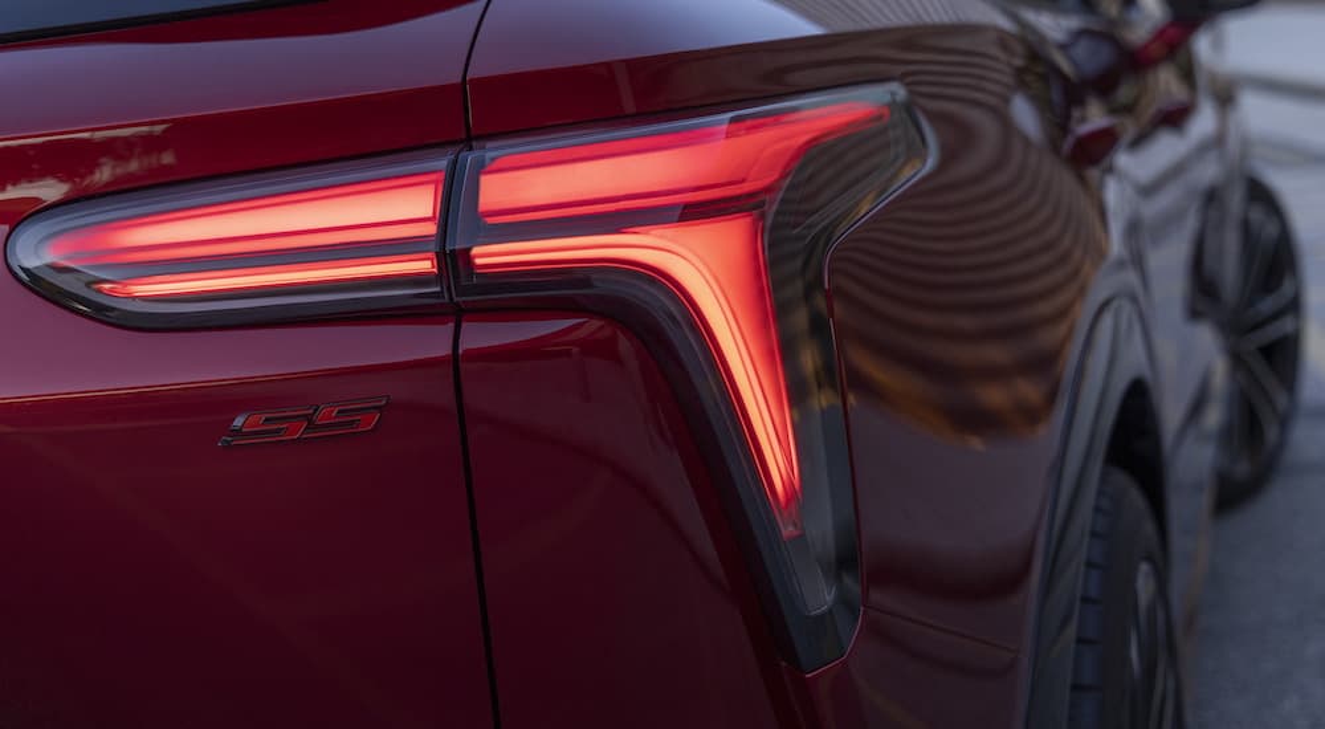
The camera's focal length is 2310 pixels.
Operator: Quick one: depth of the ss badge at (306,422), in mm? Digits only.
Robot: 1870
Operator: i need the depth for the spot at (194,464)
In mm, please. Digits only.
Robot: 1879
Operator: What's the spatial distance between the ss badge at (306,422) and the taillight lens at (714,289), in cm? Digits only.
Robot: 34.9
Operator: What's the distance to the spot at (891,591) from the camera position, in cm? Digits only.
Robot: 199.9
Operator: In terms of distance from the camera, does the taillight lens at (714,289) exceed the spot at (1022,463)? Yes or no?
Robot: no
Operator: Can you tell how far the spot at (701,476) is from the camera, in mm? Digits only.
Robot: 1900
